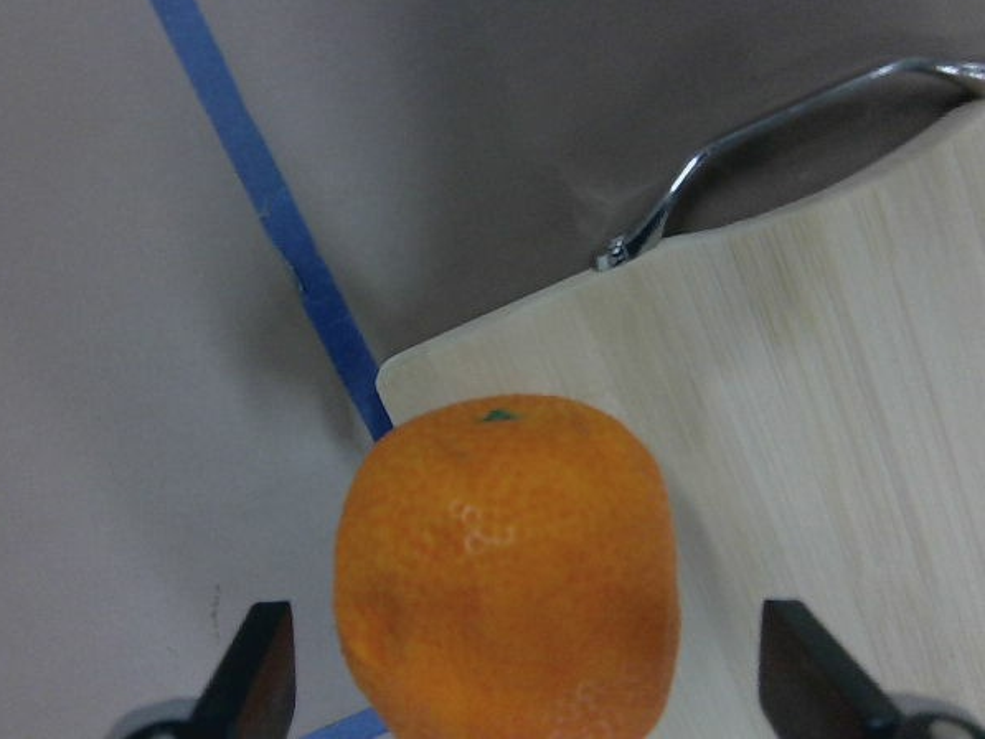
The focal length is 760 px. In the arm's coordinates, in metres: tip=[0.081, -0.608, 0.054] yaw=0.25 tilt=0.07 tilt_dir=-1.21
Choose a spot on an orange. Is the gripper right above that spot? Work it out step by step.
Orange: pixel (507, 594)
Where the gripper would land: (520, 620)
Offset right in the picture ≈ -0.005 m
Offset up in the picture ≈ 0.022 m
Picture right, in the arm's axes = (cos(yaw), sin(yaw)) = (cos(0.25), sin(0.25)) = (0.969, 0.247)
Picture up, in the arm's axes = (-sin(yaw), cos(yaw)) = (-0.247, 0.969)
Move = offset right * picture right + offset up * picture up = -0.005 * (0.969, 0.247) + 0.022 * (-0.247, 0.969) = (-0.010, 0.020) m
Target = tip + move = (0.081, -0.608) + (-0.010, 0.020) = (0.071, -0.588) m
Distance to move = sqrt((-0.010)^2 + 0.020^2) = 0.022 m
Lined up (within 0.02 m)? 0.022 >= 0.02, so no
